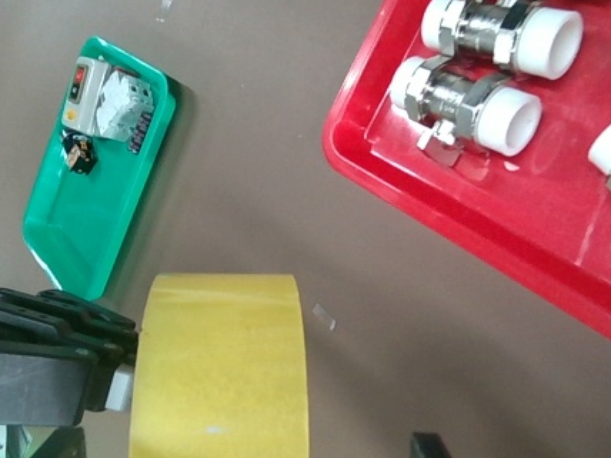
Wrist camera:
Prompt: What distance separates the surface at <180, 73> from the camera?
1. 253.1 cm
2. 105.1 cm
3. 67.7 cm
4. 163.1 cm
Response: 3.

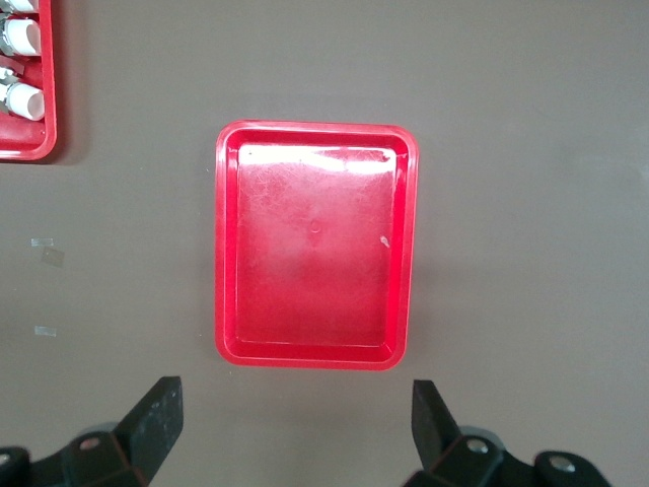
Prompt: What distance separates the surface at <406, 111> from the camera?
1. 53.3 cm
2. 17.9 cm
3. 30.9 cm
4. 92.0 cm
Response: 1.

